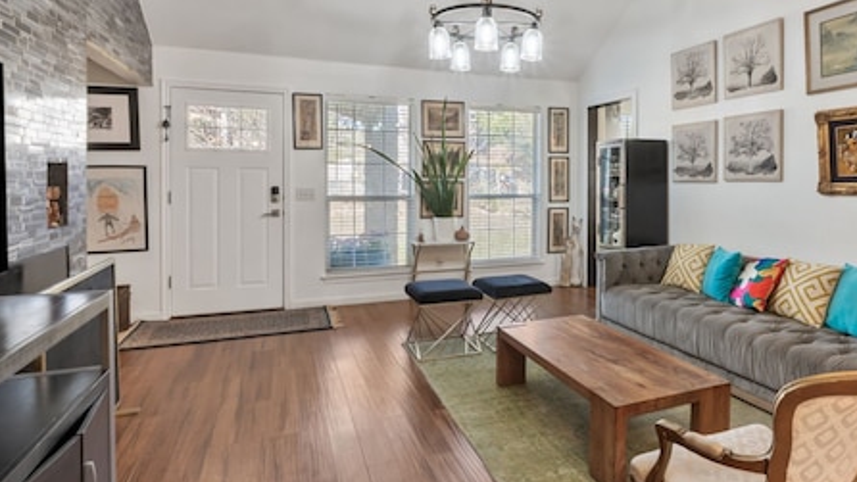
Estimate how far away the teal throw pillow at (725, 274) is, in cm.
378.1
